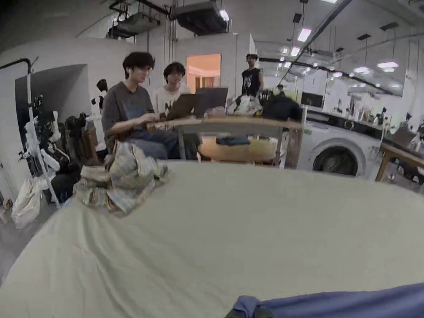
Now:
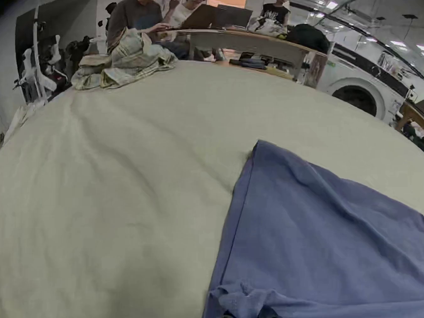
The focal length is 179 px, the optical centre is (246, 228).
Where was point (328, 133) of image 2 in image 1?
[308, 246]
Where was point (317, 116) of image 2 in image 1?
[299, 222]
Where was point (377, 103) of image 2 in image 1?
[356, 155]
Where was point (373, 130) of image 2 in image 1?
[354, 204]
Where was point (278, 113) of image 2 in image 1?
[264, 238]
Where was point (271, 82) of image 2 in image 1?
[256, 180]
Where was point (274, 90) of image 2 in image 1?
[259, 196]
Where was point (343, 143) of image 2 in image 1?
[323, 252]
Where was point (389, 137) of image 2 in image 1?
[371, 201]
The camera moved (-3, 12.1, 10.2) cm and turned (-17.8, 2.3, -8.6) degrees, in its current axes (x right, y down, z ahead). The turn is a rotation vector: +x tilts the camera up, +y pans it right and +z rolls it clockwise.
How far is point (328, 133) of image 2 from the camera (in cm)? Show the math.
Match in image 1: (308, 246)
Lens distortion: too large to triangulate
Depth ≈ 29.6 cm
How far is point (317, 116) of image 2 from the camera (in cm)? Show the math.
Match in image 1: (299, 222)
Lens distortion: too large to triangulate
Depth ≈ 34.0 cm
